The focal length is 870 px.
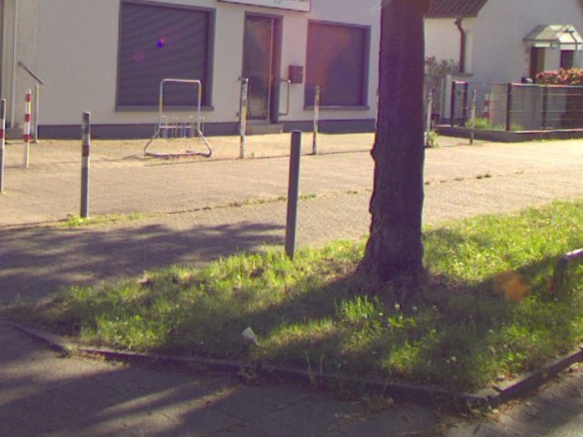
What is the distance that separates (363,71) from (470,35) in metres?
5.60

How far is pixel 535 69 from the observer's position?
95.0ft

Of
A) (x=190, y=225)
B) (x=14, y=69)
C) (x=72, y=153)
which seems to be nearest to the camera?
(x=190, y=225)

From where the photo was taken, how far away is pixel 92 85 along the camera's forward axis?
574 inches

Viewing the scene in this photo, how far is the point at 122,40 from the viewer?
15.1 metres

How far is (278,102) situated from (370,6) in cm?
401

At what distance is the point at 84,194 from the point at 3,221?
72.1 inches

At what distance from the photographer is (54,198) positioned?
8.42 metres

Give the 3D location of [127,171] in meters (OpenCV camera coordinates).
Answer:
(-1.99, -0.52, 10.70)

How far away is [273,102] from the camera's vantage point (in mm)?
18712

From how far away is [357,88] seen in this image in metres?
21.2

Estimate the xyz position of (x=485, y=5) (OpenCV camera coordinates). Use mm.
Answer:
(5307, -5762, 26006)

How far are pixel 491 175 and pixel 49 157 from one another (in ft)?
20.1

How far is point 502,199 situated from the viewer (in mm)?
11177

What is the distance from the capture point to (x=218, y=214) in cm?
838

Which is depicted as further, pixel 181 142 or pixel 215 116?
pixel 215 116

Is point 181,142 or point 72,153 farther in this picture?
point 181,142

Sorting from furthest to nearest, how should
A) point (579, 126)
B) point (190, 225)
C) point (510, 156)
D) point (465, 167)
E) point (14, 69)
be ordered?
point (579, 126)
point (510, 156)
point (465, 167)
point (14, 69)
point (190, 225)

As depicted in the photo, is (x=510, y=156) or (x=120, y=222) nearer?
(x=120, y=222)

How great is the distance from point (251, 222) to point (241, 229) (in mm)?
319

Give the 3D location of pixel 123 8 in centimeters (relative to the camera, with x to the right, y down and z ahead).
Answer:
(-287, -351, 1491)

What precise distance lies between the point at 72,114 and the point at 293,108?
20.4 ft

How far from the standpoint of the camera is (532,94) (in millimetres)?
24094
